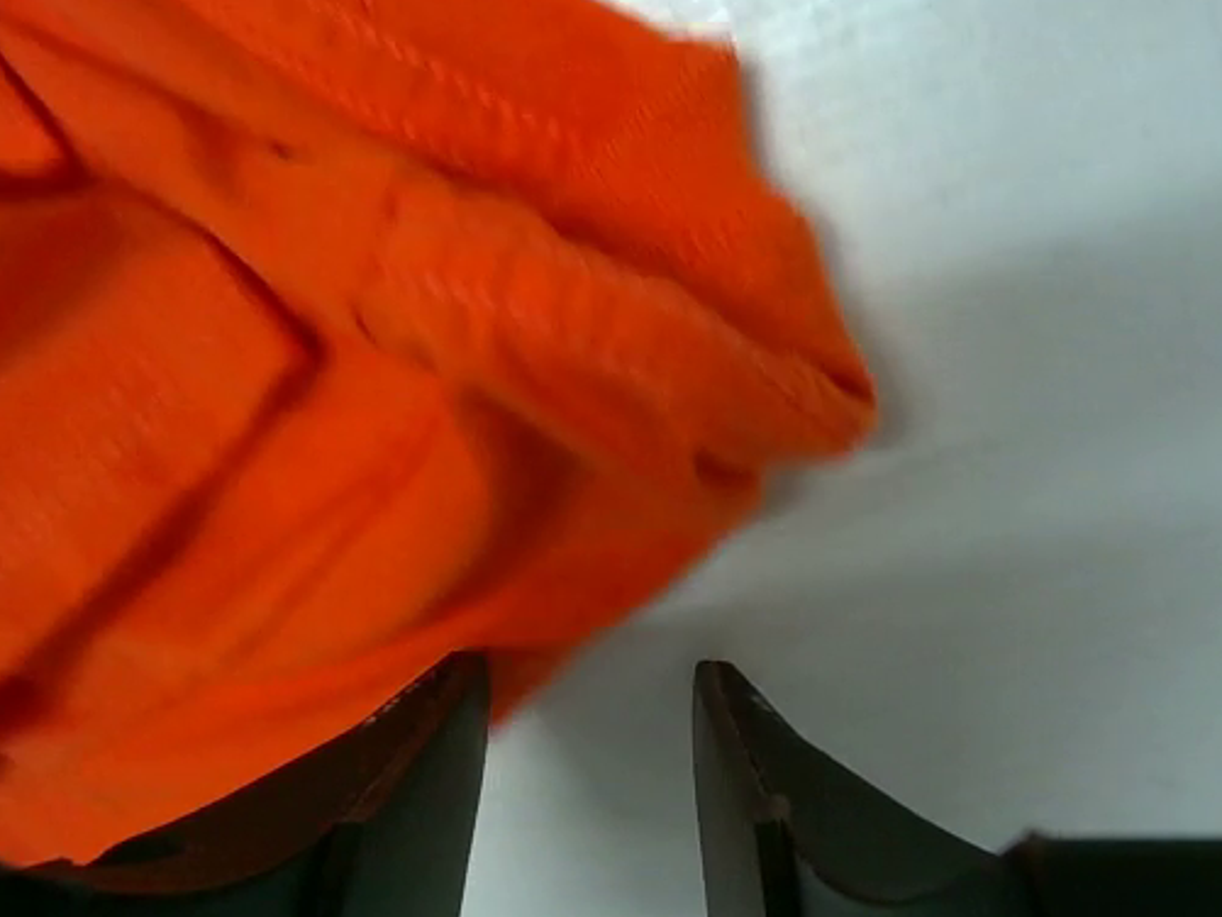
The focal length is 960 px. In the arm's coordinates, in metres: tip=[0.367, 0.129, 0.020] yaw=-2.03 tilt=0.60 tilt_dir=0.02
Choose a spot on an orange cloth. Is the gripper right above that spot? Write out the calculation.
Orange cloth: at (291, 376)
Going straight down, the gripper lands at: (602, 672)
Gap right in the picture ≈ -0.042 m
Gap up in the picture ≈ 0.047 m
Picture right, in the arm's axes = (cos(yaw), sin(yaw)) = (cos(-2.03), sin(-2.03)) = (-0.443, -0.896)
Picture up, in the arm's axes = (-sin(yaw), cos(yaw)) = (0.896, -0.443)
Move = gap right × picture right + gap up × picture up = -0.042 × (-0.443, -0.896) + 0.047 × (0.896, -0.443) = (0.061, 0.017) m
Goal = tip + move = (0.367, 0.129) + (0.061, 0.017) = (0.428, 0.146) m
Length of the move = √(0.061² + 0.017²) = 0.063 m
Lined up (within 0.02 m)? 0.063 ≥ 0.02, so no
